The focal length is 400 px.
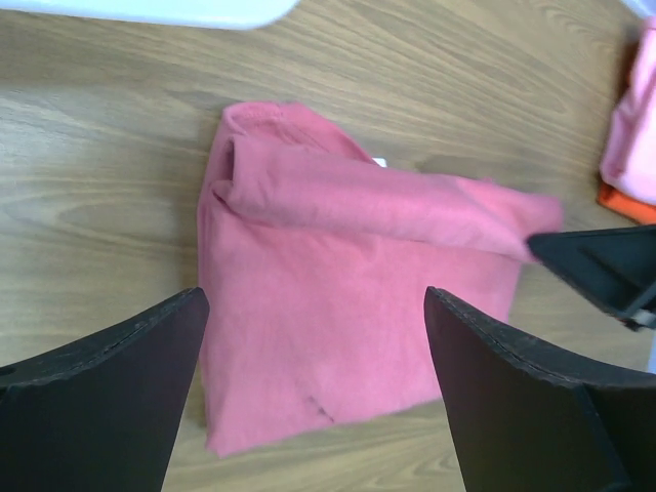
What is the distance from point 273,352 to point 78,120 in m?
0.164

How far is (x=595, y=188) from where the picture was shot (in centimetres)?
46.7

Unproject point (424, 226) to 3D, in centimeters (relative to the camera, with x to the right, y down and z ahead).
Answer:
(5.9, -1.6, 25.3)

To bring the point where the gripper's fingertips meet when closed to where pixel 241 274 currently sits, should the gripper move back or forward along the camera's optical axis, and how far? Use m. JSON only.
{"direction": "forward", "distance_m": 0.082}

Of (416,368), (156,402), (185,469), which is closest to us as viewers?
(156,402)

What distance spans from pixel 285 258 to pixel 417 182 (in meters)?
0.096

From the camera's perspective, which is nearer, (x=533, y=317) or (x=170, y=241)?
(x=170, y=241)

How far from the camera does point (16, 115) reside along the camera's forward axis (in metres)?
0.193

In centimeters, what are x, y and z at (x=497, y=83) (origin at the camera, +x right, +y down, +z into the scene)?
(15.0, -15.1, 35.7)

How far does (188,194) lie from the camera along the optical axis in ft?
0.782

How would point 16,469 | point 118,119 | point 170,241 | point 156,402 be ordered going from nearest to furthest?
1. point 16,469
2. point 156,402
3. point 118,119
4. point 170,241

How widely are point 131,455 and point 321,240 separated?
176mm

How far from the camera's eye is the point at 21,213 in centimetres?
19.9

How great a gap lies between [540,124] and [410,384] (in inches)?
11.30

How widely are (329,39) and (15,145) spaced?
7.61 inches

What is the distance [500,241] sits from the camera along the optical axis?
285 millimetres

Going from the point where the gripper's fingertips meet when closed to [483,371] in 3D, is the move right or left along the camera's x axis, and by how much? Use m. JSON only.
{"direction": "right", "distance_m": 0.043}

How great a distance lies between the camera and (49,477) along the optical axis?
0.071 metres

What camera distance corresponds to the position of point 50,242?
0.207m

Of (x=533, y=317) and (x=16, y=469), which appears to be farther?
(x=533, y=317)

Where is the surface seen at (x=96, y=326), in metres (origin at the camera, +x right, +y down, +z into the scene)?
(-0.132, 0.042, 0.224)

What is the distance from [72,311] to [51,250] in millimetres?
35

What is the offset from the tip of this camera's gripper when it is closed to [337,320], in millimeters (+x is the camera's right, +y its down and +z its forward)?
(11, 30, 121)

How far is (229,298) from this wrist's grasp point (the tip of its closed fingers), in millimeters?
94

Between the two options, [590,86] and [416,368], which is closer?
[416,368]

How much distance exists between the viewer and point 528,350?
0.087 m

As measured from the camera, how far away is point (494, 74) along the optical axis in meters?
0.354
